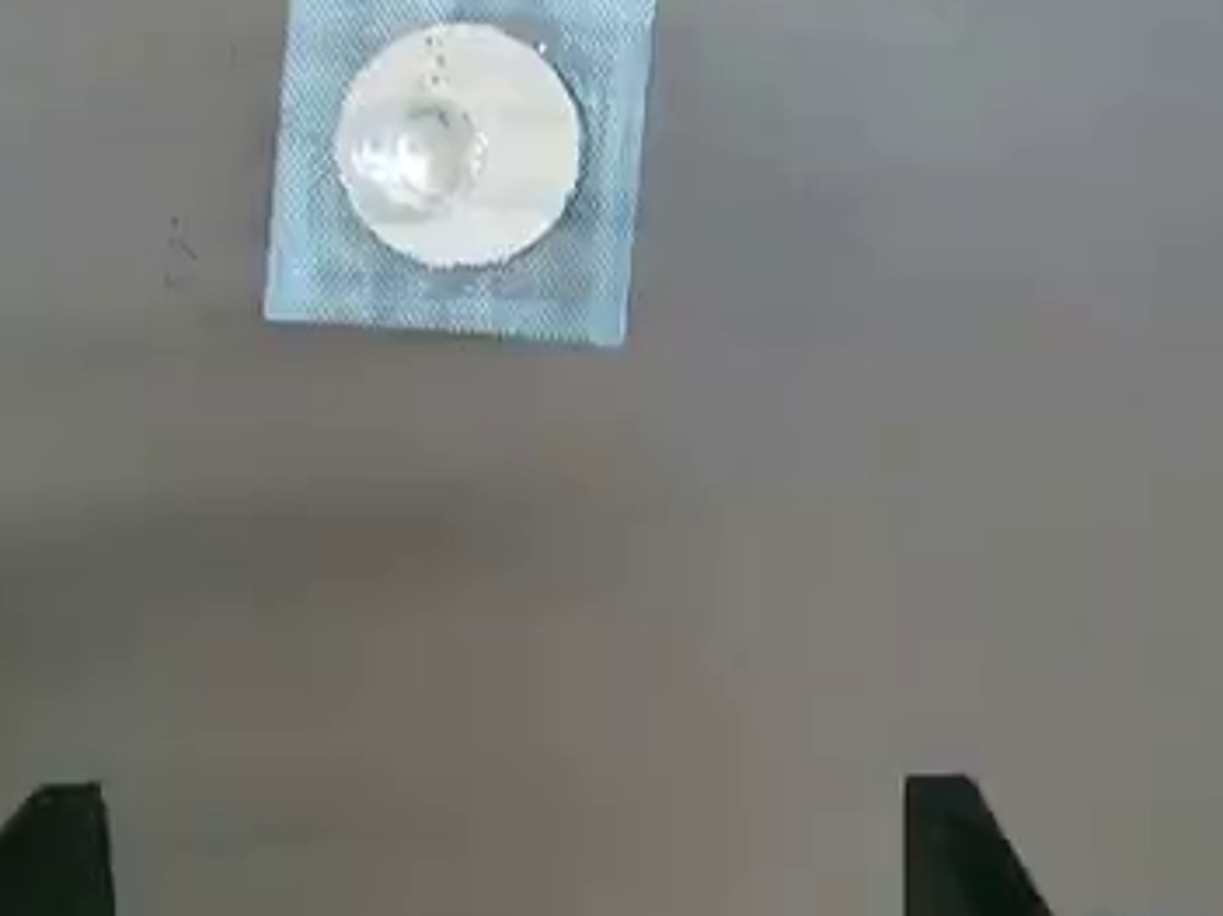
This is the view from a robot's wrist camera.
[INFO] the pale round disc @ (461, 127) est. width (centimeters): 8.3
